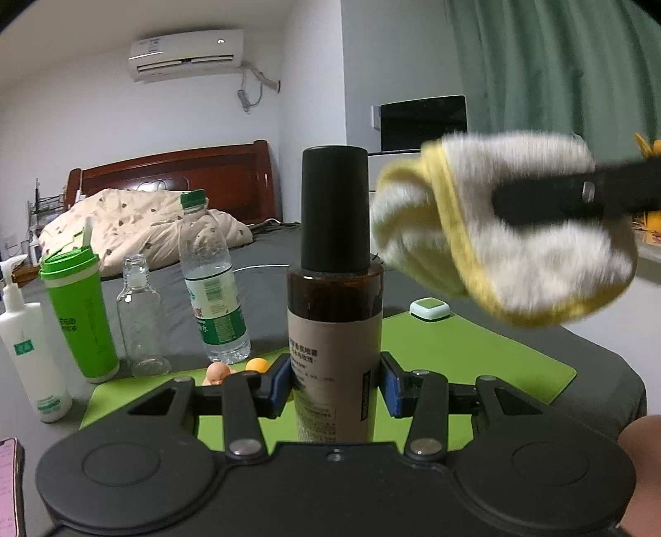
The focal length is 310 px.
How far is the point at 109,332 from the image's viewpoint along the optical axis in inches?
13.08

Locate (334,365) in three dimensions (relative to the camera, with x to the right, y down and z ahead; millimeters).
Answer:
(-1, 30, 111)

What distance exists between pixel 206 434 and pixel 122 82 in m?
2.473

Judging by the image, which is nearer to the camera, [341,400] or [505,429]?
[505,429]

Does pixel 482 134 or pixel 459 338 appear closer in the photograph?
pixel 459 338

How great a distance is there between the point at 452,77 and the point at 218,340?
1.423 metres

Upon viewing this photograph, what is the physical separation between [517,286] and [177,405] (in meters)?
0.117

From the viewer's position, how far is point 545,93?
0.803 m

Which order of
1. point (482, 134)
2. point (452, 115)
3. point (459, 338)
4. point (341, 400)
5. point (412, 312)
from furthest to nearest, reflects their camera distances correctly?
point (482, 134), point (452, 115), point (412, 312), point (459, 338), point (341, 400)

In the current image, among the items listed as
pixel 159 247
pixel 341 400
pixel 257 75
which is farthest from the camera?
pixel 257 75

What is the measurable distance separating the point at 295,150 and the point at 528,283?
1.804m

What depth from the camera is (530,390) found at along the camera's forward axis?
0.268m

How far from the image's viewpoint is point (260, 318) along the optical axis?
520mm

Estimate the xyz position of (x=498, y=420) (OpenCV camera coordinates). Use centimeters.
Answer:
(4.2, 3.5, 6.6)

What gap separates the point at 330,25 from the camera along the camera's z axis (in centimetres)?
98.1

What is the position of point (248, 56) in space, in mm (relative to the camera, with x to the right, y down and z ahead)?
(-665, -1709, 1759)

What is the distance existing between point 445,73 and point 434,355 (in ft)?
4.292

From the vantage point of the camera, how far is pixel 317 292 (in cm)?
10.6

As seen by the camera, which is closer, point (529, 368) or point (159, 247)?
point (529, 368)

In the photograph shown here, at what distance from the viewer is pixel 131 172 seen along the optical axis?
5.360ft

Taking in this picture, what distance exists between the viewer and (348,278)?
0.345 feet

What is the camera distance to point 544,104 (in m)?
0.834

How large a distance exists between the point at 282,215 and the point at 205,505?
7.190 feet
